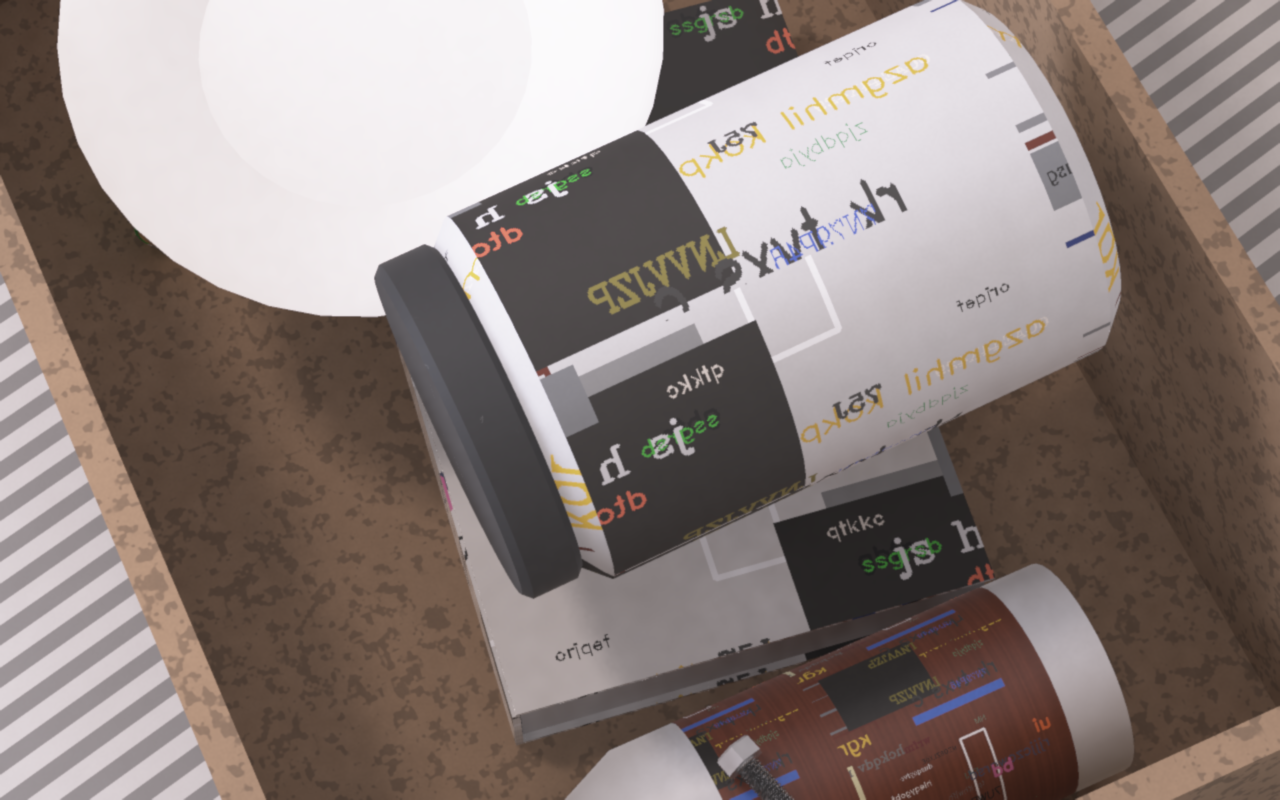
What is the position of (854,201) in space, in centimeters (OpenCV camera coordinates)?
(4.6, -4.2, 65.0)

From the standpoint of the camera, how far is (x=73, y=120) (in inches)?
29.26

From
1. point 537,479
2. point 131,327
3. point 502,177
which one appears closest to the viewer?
point 537,479

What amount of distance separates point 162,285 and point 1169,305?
0.27 meters

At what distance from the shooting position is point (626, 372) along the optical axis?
64.3 centimetres

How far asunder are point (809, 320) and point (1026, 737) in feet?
0.43

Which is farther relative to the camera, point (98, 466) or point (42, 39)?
point (42, 39)

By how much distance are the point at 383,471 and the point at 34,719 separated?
11.0 cm

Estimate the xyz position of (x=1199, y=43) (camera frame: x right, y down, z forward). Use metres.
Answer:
(0.158, -0.101, 0.860)

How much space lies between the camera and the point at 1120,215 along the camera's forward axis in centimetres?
73.8

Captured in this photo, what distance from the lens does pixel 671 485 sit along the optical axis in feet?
2.15

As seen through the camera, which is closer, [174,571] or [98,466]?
[98,466]

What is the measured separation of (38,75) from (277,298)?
16.3 centimetres

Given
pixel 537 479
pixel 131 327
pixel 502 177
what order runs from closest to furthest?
pixel 537 479 → pixel 502 177 → pixel 131 327

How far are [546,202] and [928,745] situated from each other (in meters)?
0.16

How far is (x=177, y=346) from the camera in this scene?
2.685 feet

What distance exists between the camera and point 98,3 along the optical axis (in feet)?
2.47

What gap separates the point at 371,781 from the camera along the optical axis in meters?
0.77

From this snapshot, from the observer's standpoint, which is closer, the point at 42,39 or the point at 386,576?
the point at 386,576

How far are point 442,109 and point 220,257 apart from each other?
0.225 ft

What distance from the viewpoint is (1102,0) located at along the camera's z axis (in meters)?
0.87

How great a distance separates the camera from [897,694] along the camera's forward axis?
71.7 centimetres

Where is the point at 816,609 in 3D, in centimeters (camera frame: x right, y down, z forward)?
(4.4, 5.2, 76.1)
